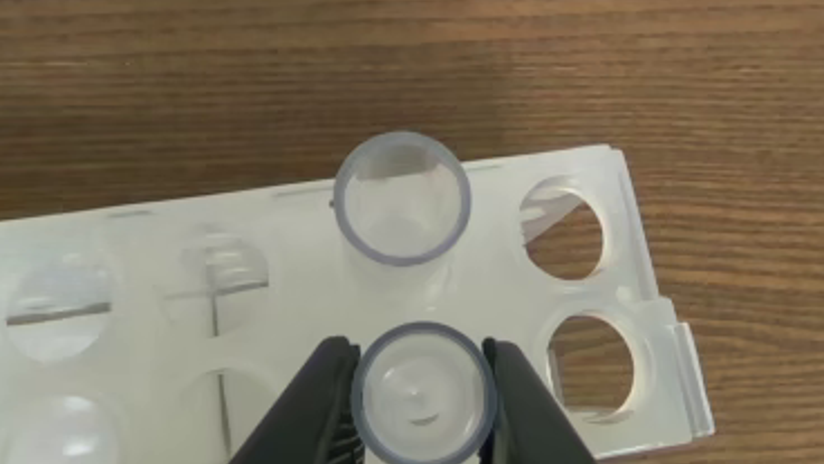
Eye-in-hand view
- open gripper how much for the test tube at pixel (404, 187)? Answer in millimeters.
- Roughly 24mm.
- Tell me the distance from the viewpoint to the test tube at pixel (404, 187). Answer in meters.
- Roughly 0.129m.
